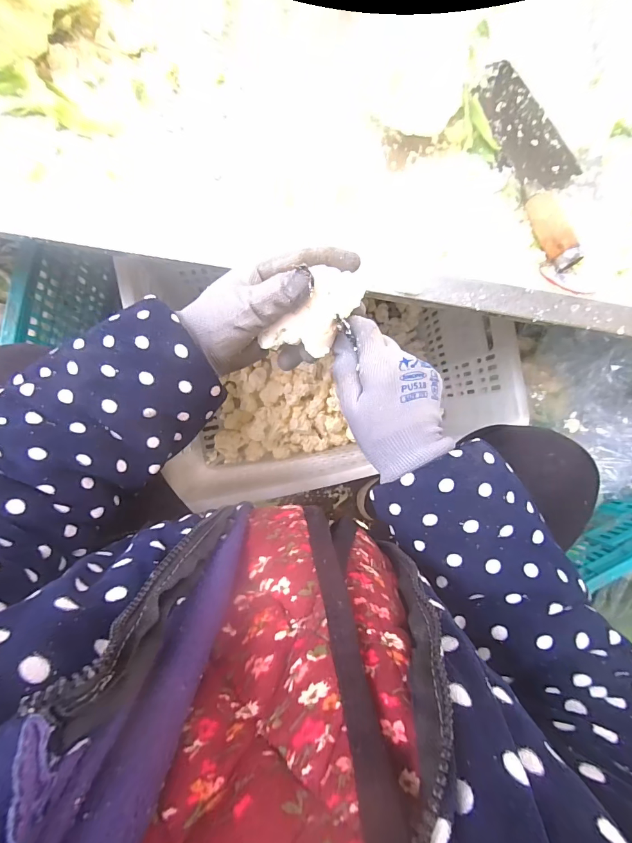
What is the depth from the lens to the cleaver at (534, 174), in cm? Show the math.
Edges: (490, 65), (582, 257)
True size parallel to the image plane ~ 24.0 cm
Size in the image = sqrt((582 - 490)**2 + (257 - 65)**2) = 213 px
Focal length ~ 380 px
Distance from the camera = focal length * true size / size in the image = 380 * 24.0 / 213 = 42.8 cm
